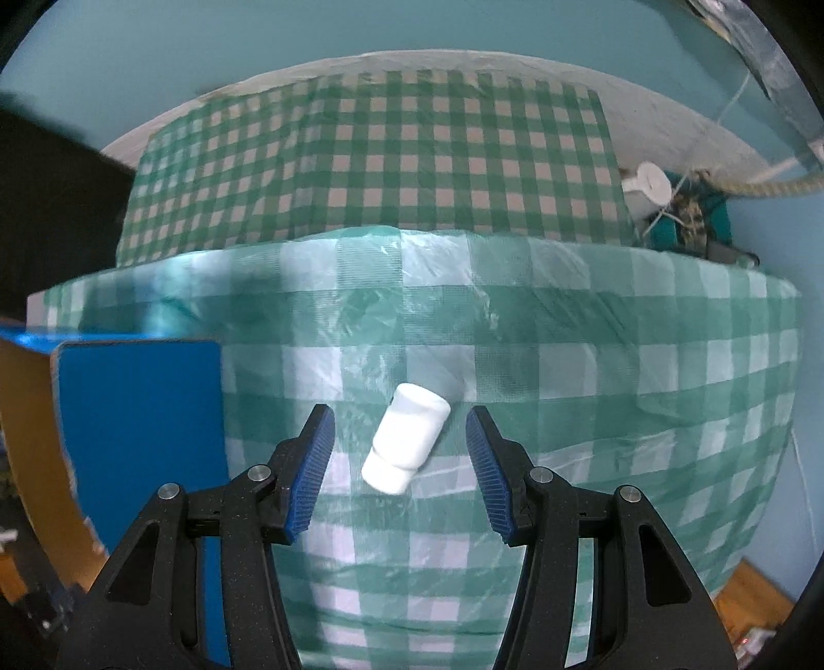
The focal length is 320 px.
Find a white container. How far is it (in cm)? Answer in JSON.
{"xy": [410, 426], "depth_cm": 13.8}
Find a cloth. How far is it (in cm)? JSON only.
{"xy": [645, 368], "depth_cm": 14.6}
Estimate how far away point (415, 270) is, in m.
0.160
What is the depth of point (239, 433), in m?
0.173
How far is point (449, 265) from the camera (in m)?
0.158
